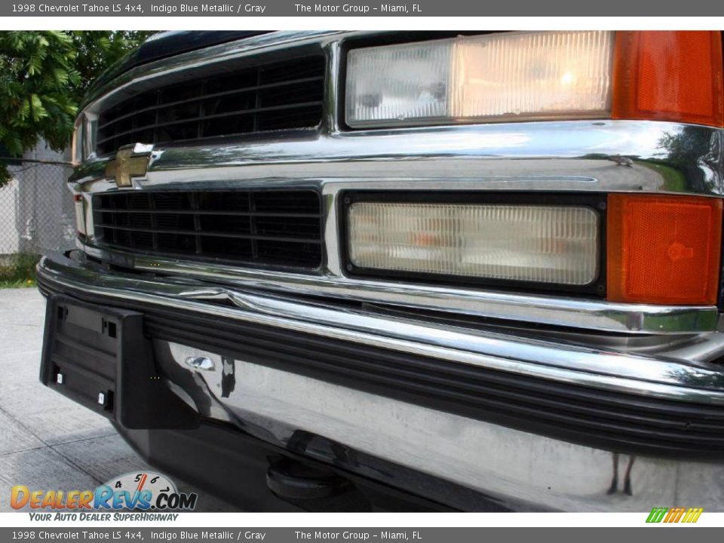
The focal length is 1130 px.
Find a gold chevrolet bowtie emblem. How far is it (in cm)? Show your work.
Location: (129, 164)
Edges: (108, 178), (151, 145)
Size in the image = sqrt((151 - 108)^2 + (178 - 145)^2) = 54 px
Actual size ≈ 9.3 cm
Distance = focal length * actual size / size in the image = 1130 * 9.3 / 54 = 194.6 cm
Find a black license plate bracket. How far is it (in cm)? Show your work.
Location: (108, 365)
Edges: (46, 311), (195, 427)
Size in the image = sqrt((195 - 46)^2 + (427 - 311)^2) = 189 px
Actual size ≈ 30.1 cm
Distance = focal length * actual size / size in the image = 1130 * 30.1 / 189 = 180.0 cm
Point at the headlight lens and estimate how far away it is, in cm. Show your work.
Location: (481, 78)
Edges: (348, 87), (610, 69)
Size in the image = sqrt((610 - 348)^2 + (87 - 69)^2) = 263 px
Actual size ≈ 34.0 cm
Distance = focal length * actual size / size in the image = 1130 * 34.0 / 263 = 146.1 cm
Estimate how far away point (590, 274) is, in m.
1.41
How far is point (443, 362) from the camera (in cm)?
142.1
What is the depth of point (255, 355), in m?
1.62
